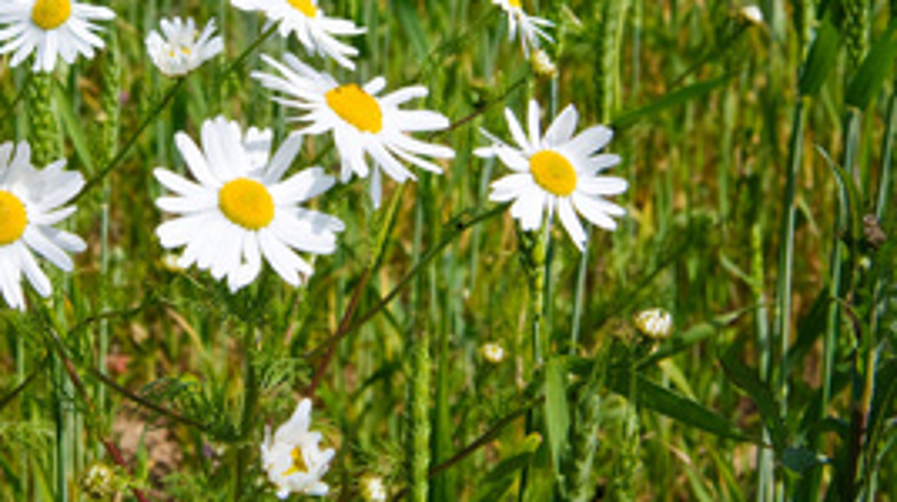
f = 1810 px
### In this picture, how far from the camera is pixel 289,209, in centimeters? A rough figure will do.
35 centimeters

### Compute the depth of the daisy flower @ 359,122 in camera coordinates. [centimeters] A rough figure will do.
36 centimeters

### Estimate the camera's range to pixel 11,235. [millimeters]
352 millimeters

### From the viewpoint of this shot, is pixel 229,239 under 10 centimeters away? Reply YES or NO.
NO

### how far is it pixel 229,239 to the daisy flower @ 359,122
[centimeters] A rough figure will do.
4 centimeters

